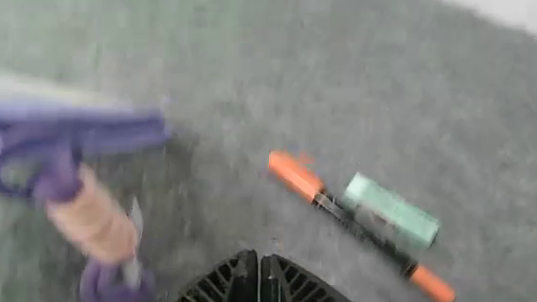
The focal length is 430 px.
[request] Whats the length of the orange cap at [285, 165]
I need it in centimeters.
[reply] 4.2 cm
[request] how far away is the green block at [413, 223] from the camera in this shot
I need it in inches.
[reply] 10.4 in
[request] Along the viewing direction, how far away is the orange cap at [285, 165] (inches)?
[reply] 11.0 in
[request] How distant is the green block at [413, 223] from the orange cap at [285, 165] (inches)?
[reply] 3.5 in
